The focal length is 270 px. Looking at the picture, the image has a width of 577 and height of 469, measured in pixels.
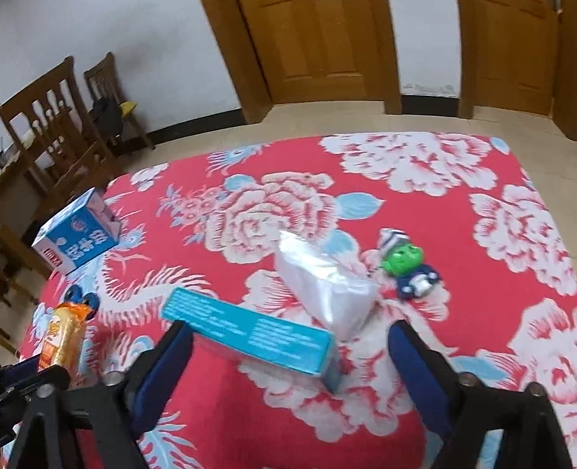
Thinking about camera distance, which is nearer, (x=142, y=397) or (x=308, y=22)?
(x=142, y=397)

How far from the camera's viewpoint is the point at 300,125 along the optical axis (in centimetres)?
153.3

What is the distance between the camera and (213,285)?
0.642ft

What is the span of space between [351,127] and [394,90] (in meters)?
0.349

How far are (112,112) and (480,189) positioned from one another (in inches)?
80.81

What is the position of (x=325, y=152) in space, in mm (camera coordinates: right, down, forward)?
(39, -87, 276)

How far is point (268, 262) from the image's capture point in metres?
0.196

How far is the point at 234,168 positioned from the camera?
0.982 ft

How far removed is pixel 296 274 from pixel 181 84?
191.7cm

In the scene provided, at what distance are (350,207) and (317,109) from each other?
64.24 inches

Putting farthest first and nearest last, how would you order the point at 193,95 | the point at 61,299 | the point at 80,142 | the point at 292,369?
the point at 193,95
the point at 80,142
the point at 61,299
the point at 292,369

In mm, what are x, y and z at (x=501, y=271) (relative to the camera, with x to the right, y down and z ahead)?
(143, 22, 141)

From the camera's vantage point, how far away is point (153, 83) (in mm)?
1570

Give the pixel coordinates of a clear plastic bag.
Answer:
(325, 283)

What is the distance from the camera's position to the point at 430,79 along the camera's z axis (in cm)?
117.4

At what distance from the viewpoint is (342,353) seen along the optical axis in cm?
13.9

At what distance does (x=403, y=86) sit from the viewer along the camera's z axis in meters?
1.265
